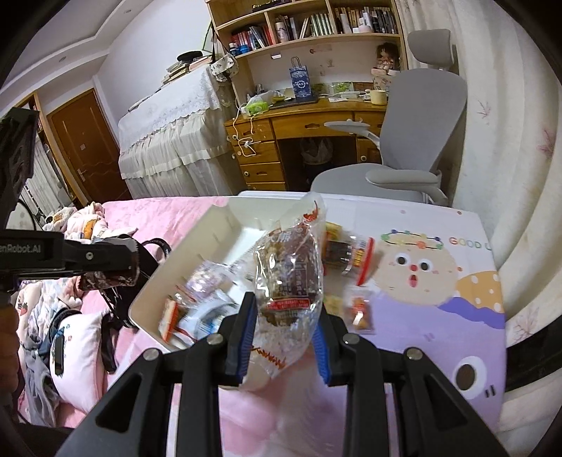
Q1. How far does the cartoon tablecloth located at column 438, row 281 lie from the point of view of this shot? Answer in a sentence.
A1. The estimated depth of the cartoon tablecloth located at column 438, row 281 from the camera is 286 millimeters.

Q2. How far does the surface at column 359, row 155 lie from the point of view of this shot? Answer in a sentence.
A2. The estimated depth of the surface at column 359, row 155 from the camera is 1117 millimeters.

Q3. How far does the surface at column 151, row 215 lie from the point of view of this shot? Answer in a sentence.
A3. The estimated depth of the surface at column 151, row 215 from the camera is 960 millimeters.

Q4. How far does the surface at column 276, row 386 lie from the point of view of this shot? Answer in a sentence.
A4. The estimated depth of the surface at column 276, row 386 from the camera is 243 millimeters.

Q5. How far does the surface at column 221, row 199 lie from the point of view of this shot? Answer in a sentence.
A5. The estimated depth of the surface at column 221, row 199 from the camera is 874 millimeters.

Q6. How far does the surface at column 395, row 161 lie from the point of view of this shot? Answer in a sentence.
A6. The estimated depth of the surface at column 395, row 161 from the camera is 819 millimeters.

